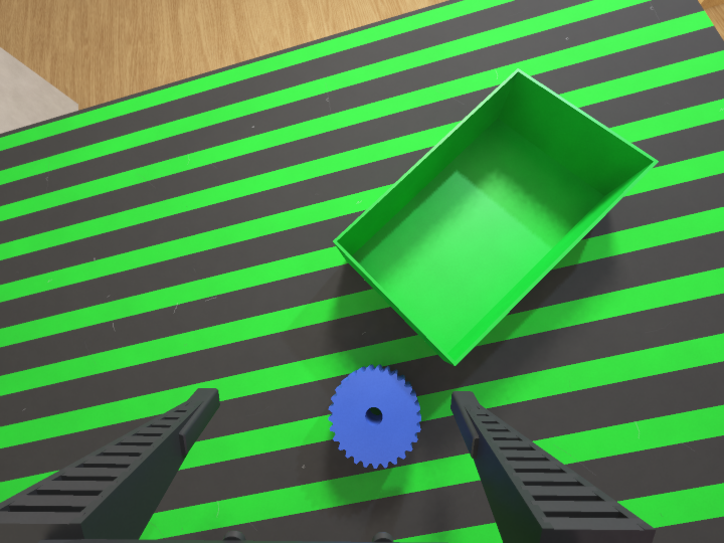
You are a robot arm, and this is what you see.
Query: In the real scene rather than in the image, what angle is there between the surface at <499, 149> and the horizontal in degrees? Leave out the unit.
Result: 0
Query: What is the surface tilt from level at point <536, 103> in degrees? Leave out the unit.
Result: 90
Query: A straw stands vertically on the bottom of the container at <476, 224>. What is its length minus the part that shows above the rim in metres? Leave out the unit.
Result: 0.039
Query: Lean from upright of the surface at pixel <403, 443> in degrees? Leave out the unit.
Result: 90
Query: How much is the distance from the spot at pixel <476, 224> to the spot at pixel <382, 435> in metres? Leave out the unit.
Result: 0.140
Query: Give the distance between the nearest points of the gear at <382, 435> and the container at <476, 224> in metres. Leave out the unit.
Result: 0.024
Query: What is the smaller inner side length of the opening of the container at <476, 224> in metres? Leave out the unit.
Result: 0.087
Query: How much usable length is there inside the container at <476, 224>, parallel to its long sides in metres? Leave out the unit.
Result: 0.145
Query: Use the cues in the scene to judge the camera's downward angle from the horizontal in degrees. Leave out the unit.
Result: 76
